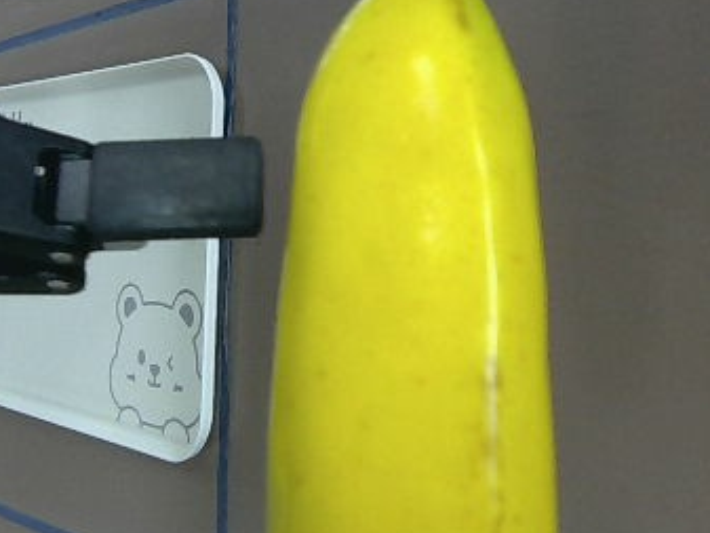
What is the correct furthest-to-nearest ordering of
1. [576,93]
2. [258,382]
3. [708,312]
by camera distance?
[258,382] > [576,93] > [708,312]

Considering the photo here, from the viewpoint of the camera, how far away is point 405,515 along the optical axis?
12.6cm

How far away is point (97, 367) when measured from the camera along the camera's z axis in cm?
72.3

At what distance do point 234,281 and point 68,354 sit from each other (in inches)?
8.17

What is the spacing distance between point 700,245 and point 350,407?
311 mm

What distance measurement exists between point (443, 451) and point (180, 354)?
1.784 feet

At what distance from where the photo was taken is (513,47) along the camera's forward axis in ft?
1.533

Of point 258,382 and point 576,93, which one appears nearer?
point 576,93

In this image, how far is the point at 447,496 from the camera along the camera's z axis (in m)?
0.124

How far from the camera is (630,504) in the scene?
0.428m

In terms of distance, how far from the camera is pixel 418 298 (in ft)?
0.420

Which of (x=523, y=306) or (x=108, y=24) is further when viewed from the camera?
(x=108, y=24)

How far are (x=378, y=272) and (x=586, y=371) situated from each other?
1.084 ft

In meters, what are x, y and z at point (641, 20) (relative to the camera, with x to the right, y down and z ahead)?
(0.125, -0.107, 0.421)

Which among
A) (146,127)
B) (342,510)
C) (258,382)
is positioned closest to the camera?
(342,510)

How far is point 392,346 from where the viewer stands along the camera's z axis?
12.8 cm

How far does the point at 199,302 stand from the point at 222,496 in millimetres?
123

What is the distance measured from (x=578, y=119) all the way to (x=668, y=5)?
0.063 metres

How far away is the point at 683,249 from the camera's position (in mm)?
410

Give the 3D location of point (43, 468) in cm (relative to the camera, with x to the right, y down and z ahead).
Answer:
(-24.8, 16.0, 77.9)

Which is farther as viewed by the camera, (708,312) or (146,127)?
(146,127)

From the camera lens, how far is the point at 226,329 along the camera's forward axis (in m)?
0.622

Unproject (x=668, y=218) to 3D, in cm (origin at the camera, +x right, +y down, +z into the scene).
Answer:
(13.2, -2.1, 41.4)
